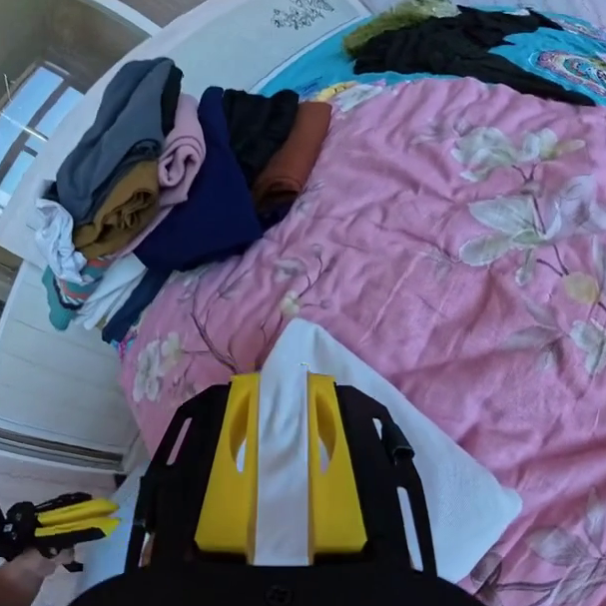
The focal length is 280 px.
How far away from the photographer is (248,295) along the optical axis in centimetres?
33.2

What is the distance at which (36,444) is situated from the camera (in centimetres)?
81.4

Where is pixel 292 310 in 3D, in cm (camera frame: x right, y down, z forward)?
(-1.1, 0.8, 28.0)

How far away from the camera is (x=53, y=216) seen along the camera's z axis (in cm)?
29.5

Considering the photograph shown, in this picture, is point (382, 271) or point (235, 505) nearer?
point (235, 505)

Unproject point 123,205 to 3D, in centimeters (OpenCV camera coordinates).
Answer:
(-20.8, -12.9, 29.3)

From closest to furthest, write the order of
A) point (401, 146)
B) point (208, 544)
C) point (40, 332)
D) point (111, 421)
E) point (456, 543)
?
point (208, 544) < point (456, 543) < point (401, 146) < point (40, 332) < point (111, 421)

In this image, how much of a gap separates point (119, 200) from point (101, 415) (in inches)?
51.26

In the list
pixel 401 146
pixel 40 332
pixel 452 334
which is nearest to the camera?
pixel 452 334

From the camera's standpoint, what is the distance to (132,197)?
288 millimetres

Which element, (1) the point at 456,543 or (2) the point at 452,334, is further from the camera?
(2) the point at 452,334

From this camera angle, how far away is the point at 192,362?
13.07 inches

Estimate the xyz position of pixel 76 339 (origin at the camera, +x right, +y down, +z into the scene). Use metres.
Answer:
(-0.943, 0.099, 0.938)

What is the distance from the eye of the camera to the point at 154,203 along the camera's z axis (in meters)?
0.309

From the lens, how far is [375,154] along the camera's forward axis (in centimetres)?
33.1

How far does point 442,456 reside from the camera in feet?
0.469

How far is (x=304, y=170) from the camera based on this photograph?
0.376 metres

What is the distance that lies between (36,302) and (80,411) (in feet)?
1.908

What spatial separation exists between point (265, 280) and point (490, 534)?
0.313 meters

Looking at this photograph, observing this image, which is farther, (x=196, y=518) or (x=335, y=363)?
(x=335, y=363)

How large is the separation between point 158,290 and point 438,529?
1.844 feet

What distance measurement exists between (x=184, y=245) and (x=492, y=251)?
13.47 inches

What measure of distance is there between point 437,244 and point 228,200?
0.797 feet
